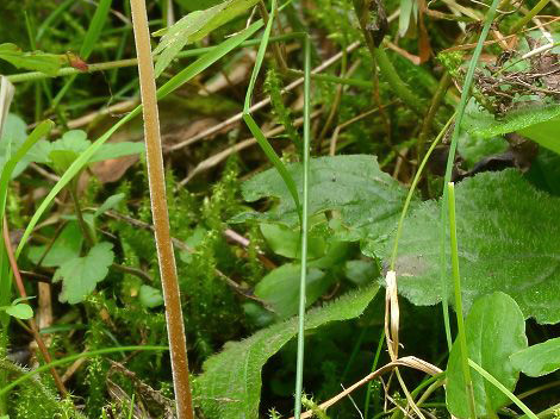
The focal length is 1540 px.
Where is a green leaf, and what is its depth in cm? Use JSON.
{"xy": [248, 360], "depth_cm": 33.4}
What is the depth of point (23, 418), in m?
0.337
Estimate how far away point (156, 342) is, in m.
0.364
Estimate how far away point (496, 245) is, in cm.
33.4
